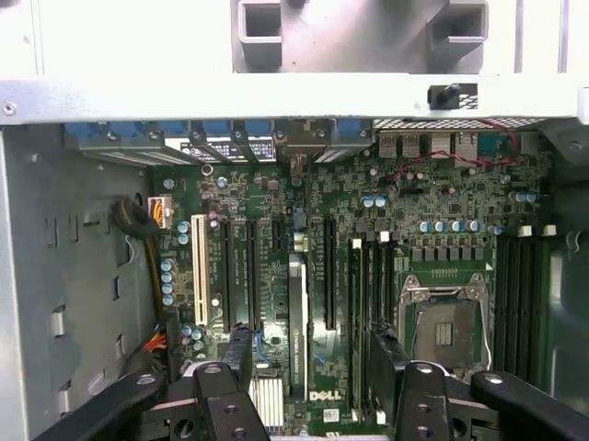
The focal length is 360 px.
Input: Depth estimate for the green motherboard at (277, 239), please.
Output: Approx. 287 millimetres.
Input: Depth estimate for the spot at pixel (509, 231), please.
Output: Approx. 290 millimetres.
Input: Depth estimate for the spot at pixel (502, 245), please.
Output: Approx. 296 millimetres.
